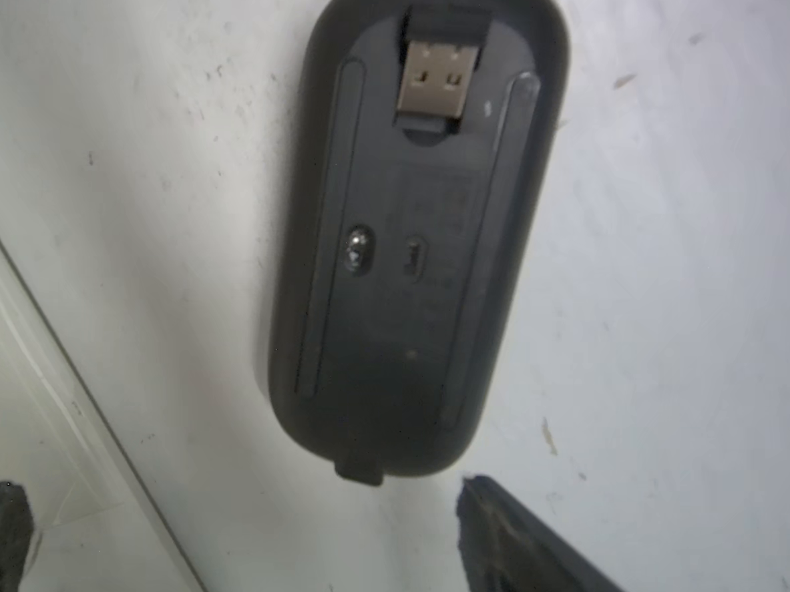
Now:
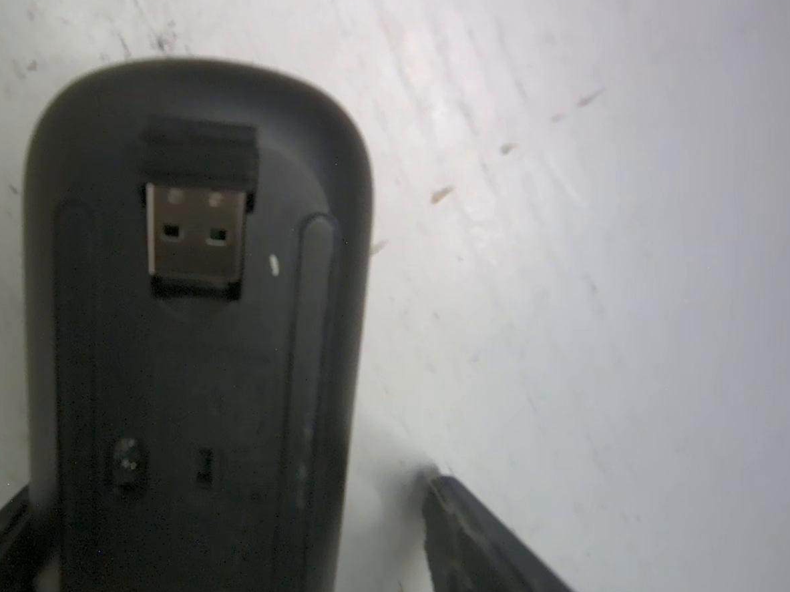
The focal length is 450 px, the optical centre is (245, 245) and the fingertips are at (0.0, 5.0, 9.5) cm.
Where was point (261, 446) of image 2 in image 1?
[458, 245]
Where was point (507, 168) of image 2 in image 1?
[692, 57]
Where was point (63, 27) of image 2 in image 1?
out of view
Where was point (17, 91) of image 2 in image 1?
[284, 4]
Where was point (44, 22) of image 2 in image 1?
out of view
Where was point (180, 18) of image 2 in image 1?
out of view
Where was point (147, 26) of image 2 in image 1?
out of view
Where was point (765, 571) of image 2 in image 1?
out of view
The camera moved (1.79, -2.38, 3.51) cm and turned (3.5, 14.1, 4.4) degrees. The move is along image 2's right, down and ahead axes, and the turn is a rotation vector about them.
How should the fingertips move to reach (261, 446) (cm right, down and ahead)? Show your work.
In image 1: (458, 245)
Lens distortion: small
Without the rotation = (458, 245) rotated by (-3.5, -14.1, -4.4) degrees = (335, 261)
Disparity in y = 261 - 446 = -185 px
Pixels from centre = 261 - 245 = 16 px
Depth = (focal length * move down - pixels from centre * move ahead) / disparity = (450 * (-2.38) - 16 * 3.51) / (-185) = (-1071 - 56.16) / (-185) = -1127.16 / (-185) = 6.1 cm
Right of the camera = (x - centre x) * depth / focal length = (261 - 245) * 6.1 / 450 = 0.2 cm
Down from the camera = (y - centre y) * depth / focal length = (446 - 245) * 6.1 / 450 = 2.7 cm
Offset = (right, down, depth) - fingertips = (0.2, 2.7, 6.1) - (0.0, 5.0, 9.5) = (0.2, -2.3, -3.4) cm
Between the fingers? no
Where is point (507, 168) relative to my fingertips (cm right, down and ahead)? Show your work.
In image 1: (692, 57)
Lens distortion: small, but non-square pixels can throw off triangulation
Estimated depth ~ 8.2 cm
Right of the camera = (x - centre x) * depth / focal length = (507 - 245) * 8.2 / 450 = 4.8 cm
Down from the camera = (y - centre y) * depth / focal length = (168 - 245) * 8.2 / 450 = -1.4 cm
Offset = (right, down, depth) - fingertips = (4.8, -1.4, 8.2) - (0.0, 5.0, 9.5) = (4.8, -6.4, -1.3) cm
Between the fingers? no
